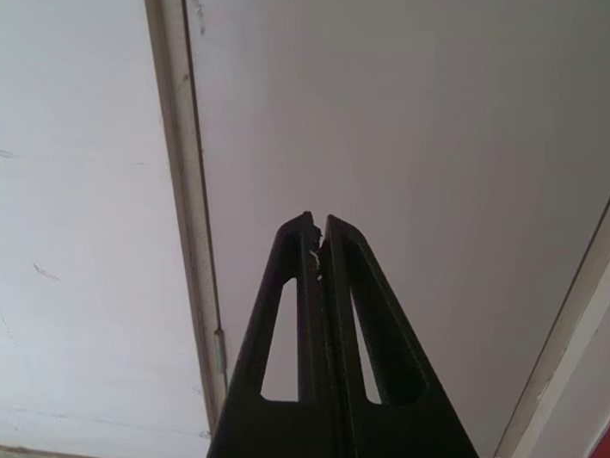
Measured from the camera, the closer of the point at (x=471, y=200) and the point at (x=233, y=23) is the point at (x=233, y=23).
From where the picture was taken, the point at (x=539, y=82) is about 24.7 in away.
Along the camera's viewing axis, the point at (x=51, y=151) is 27.1 in out.
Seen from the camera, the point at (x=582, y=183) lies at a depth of 27.3 in.
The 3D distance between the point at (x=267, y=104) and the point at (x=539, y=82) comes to 11.8 in.
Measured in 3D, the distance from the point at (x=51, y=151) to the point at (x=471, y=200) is 20.9 in.
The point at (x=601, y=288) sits 30.2 in from the camera.
